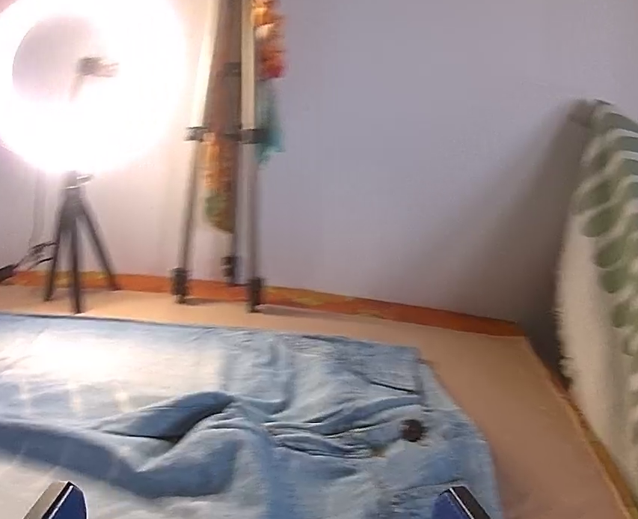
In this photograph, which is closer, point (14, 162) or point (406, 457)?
point (406, 457)

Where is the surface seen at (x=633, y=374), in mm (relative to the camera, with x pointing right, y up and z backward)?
(396, -117, -474)

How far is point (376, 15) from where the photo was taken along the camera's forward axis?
26.71 inches

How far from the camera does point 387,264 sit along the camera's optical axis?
800 mm

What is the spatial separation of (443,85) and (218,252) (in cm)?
46.8

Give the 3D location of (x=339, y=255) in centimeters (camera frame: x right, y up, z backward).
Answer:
(3.5, 0.8, -79.1)

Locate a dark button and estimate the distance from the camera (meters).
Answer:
[413, 432], 0.419 meters

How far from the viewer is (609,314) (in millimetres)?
547

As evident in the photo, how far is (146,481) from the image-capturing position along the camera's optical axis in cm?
30.6

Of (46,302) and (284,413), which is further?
(46,302)

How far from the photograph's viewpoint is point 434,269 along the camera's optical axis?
2.642 ft

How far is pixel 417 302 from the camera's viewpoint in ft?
2.708

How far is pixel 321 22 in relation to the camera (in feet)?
2.228

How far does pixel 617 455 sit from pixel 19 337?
0.774 m

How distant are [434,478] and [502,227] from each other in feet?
1.763

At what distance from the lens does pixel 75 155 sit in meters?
0.626

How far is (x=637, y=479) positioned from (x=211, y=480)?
18.20 inches
